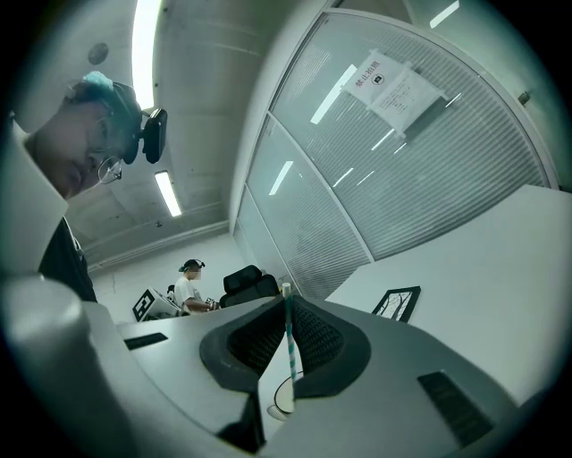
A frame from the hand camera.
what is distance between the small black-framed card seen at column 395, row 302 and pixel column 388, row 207 The small black-framed card seen at column 395, row 302 and pixel column 388, row 207 are 0.546 meters apart.
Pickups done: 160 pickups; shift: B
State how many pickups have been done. 160 pickups
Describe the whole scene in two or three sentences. A wide fisheye view shows a gripper with dark fingers at a pale work surface, with a thin striped stick between the fingertips. A person wearing glasses and head-mounted gear leans in at the left, and another person in a cap is in the background near a black chair. A glass partition with paper notices runs along the right side of the room.
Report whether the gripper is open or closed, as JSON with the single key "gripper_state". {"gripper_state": "closed"}
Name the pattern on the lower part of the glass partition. Fine horizontal stripes
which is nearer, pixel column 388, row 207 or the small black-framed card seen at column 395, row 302 Between pixel column 388, row 207 and the small black-framed card seen at column 395, row 302, the one closer to the camera is the small black-framed card seen at column 395, row 302.
